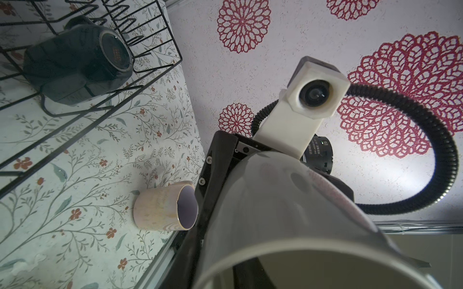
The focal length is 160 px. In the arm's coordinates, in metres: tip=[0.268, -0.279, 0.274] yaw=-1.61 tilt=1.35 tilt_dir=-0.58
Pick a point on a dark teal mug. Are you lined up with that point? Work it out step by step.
Dark teal mug: at (75, 57)
Where the gripper would land, going straight down: (0, 240)
Error right in the image ≈ -0.054 m, ignoring height (the point only appears right of the landing spot because of the viewpoint)
Error up in the image ≈ 0.183 m
Image right, in the arm's axes = (cos(yaw), sin(yaw)) = (cos(-1.61), sin(-1.61)) = (-0.039, -0.999)
Image up, in the arm's axes = (-sin(yaw), cos(yaw)) = (0.999, -0.039)
Move = error right · image right + error up · image up = -0.054 · (-0.039, -0.999) + 0.183 · (0.999, -0.039) = (0.185, 0.047) m
New position = tip + move = (0.268, -0.279) + (0.185, 0.047) = (0.453, -0.232) m
Length of the move = √(0.185² + 0.047²) = 0.191 m
Lined up (within 0.02 m)? 0.191 ≥ 0.02, so no
